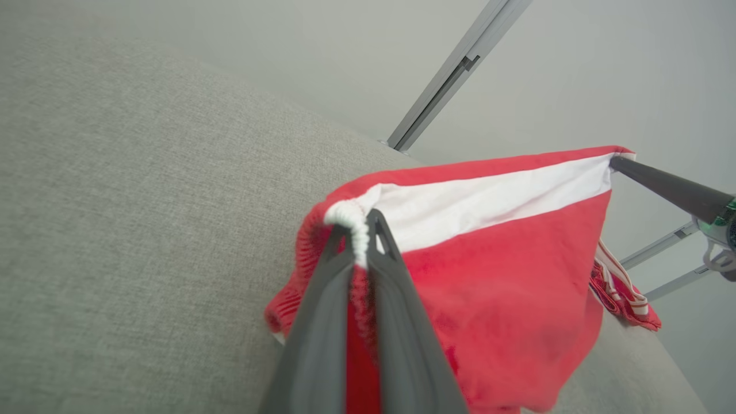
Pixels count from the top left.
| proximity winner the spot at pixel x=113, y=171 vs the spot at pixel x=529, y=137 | The spot at pixel x=113, y=171. |
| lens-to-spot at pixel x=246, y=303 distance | 144 millimetres. |
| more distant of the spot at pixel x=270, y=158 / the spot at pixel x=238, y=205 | The spot at pixel x=270, y=158. |
